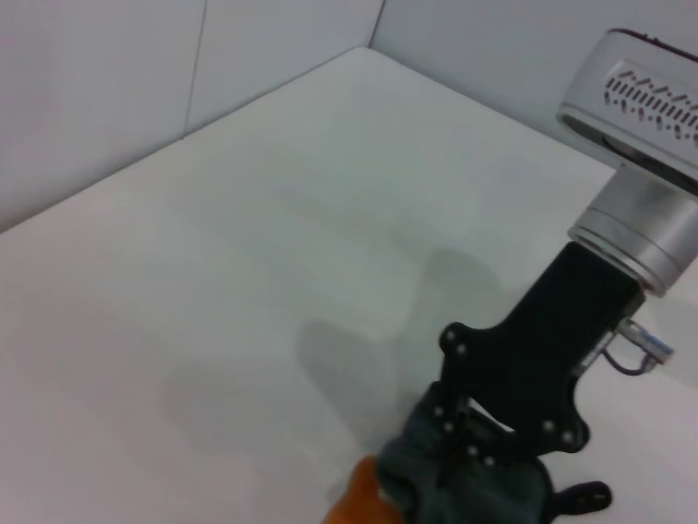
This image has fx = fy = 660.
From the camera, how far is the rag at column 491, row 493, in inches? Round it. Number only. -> 14
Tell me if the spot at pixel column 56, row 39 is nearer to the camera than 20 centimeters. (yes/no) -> No.
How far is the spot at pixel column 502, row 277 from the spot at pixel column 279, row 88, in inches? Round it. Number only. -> 13
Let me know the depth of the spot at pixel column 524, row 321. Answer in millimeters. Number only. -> 343
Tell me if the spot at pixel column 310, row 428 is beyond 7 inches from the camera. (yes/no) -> Yes.
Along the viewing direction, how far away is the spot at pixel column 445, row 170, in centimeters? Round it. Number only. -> 70
